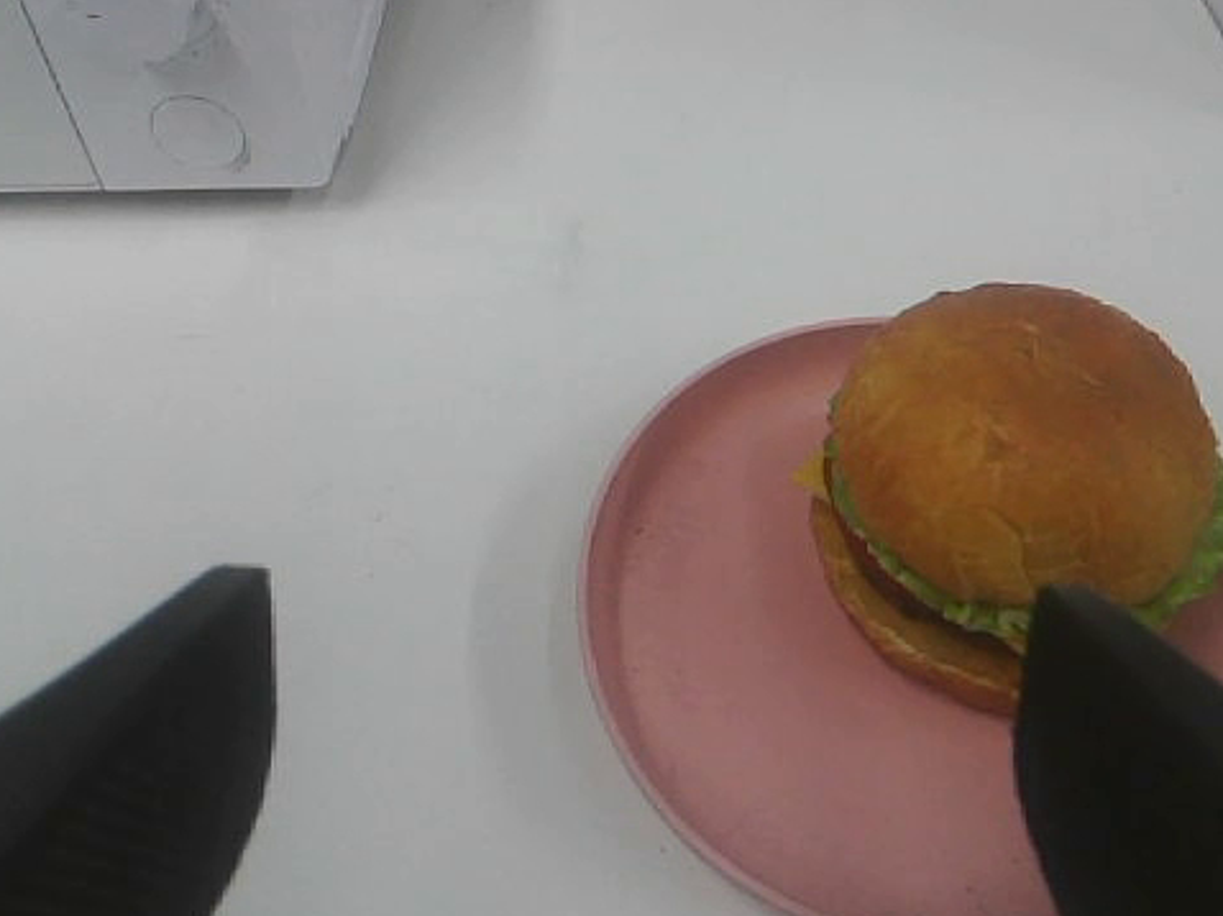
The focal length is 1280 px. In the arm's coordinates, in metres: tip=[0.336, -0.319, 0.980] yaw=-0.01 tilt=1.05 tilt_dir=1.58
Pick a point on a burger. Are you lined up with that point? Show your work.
Burger: at (1019, 469)
Spot straight below the gripper: below the image
Error right in the image ≈ 0.091 m
Error up in the image ≈ 0.123 m
Image right, in the arm's axes = (cos(yaw), sin(yaw)) = (cos(-0.01), sin(-0.01)) = (1.000, -0.010)
Image up, in the arm's axes = (-sin(yaw), cos(yaw)) = (0.010, 1.000)
Move = error right × image right + error up × image up = 0.091 × (1.000, -0.010) + 0.123 × (0.010, 1.000) = (0.092, 0.122) m
Target = tip + move = (0.336, -0.319) + (0.092, 0.122) = (0.428, -0.197) m
Distance to move = √(0.092² + 0.122²) = 0.153 m
Lined up (within 0.02 m)? 0.153 ≥ 0.02, so no
